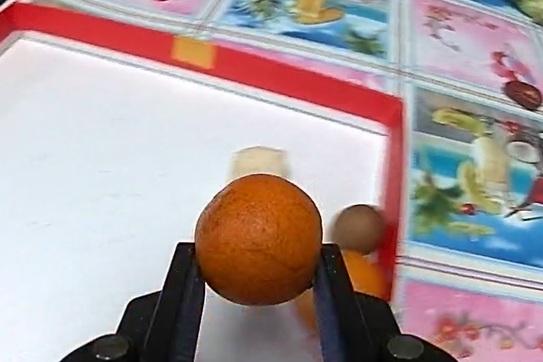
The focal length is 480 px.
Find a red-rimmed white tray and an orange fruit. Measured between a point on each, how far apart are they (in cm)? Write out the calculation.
Red-rimmed white tray: at (71, 142), depth ≈ 22.6 cm
Orange fruit: at (261, 230), depth ≈ 10.1 cm
Difference across the image ≈ 9.5 cm
Depth difference = 22.6 - 10.1 = 12.5 cm
Total distance = √(difference across the image² + depth difference²) = √(9.5² + 12.5²) = 15.7 cm
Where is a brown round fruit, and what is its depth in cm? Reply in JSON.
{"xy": [360, 226], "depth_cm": 18.9}
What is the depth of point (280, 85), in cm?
25.9
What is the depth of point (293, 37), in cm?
32.1
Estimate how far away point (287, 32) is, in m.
0.32
